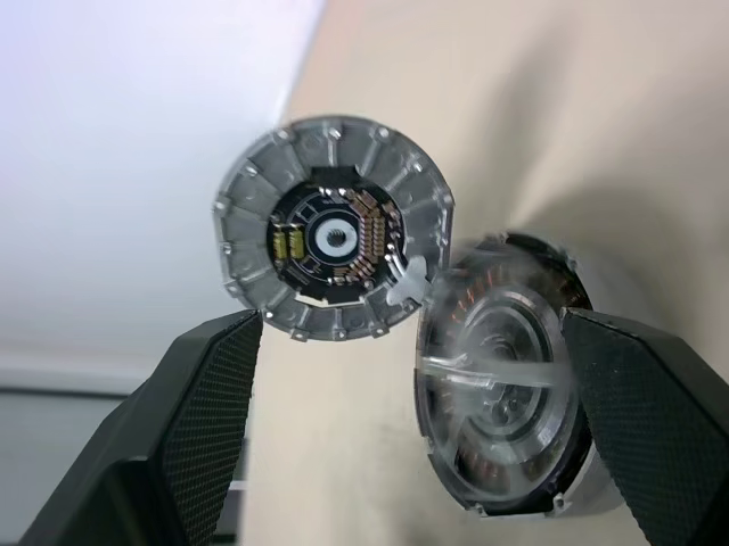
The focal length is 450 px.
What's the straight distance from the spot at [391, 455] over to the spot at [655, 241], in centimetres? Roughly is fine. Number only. 19
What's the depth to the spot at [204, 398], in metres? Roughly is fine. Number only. 0.07
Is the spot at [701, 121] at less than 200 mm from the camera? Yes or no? yes
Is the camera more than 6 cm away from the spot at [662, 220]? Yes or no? yes
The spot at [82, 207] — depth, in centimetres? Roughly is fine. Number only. 83
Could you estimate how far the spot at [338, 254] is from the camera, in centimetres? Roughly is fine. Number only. 18
